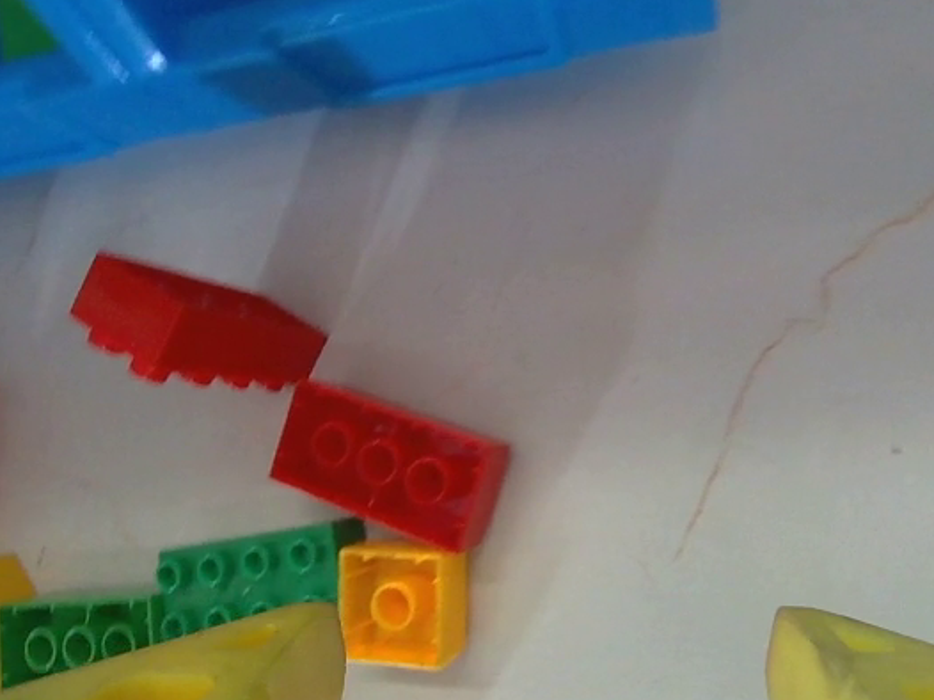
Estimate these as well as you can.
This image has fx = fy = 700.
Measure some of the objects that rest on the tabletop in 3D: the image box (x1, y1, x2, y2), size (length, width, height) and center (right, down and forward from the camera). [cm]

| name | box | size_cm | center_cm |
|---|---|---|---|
| red toy brick | [71, 252, 327, 391] | [3.3, 2.5, 6.3] | [-7.1, -0.6, 21.3] |
| red toy brick | [270, 380, 510, 553] | [6.5, 3.3, 2.2] | [-2.0, 3.3, 21.0] |

